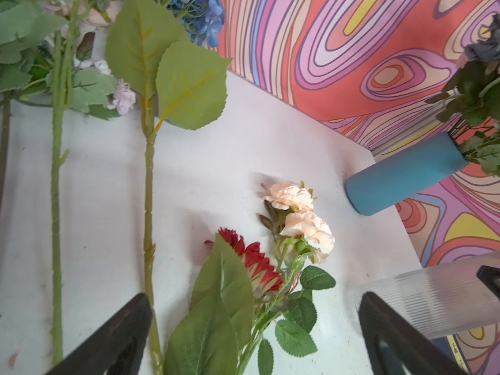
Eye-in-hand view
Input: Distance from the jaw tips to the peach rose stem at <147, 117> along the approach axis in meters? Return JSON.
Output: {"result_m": 0.191}
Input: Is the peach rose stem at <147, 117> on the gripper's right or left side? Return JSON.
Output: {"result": "left"}
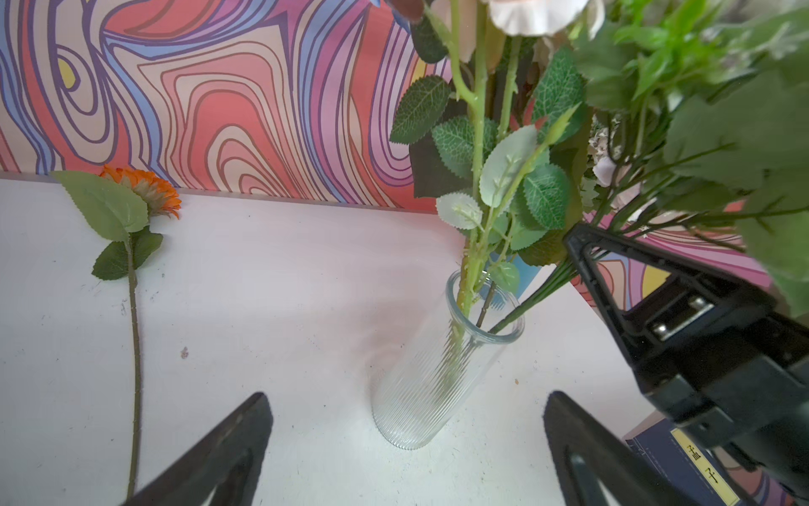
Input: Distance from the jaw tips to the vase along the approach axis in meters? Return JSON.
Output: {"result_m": 0.105}
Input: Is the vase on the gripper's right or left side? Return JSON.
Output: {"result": "right"}
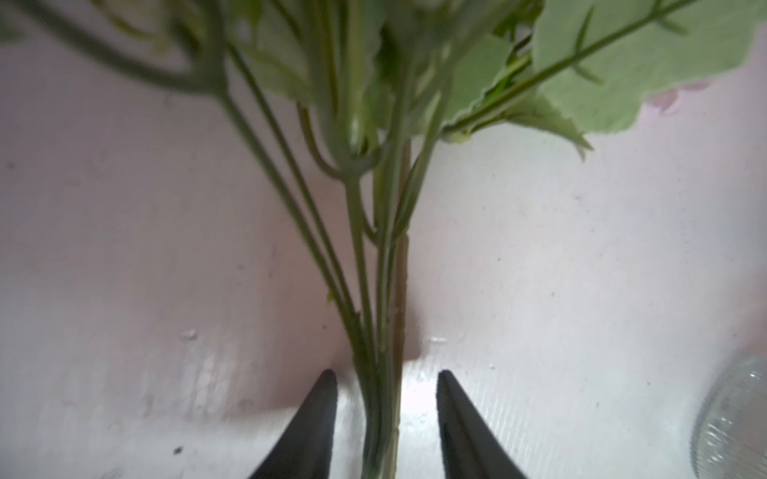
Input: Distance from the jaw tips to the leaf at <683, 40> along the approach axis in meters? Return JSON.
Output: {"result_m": 0.010}
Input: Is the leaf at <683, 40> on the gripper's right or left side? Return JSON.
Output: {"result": "right"}
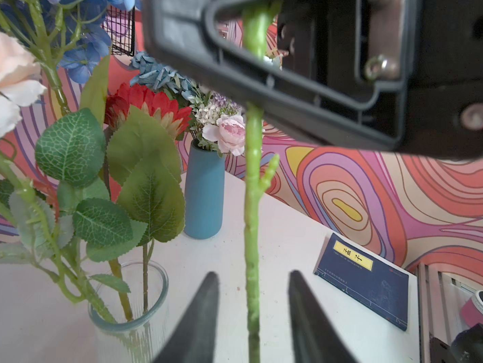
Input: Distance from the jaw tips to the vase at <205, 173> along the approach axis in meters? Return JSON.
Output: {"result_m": 0.345}
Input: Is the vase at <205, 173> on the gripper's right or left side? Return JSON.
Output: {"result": "left"}
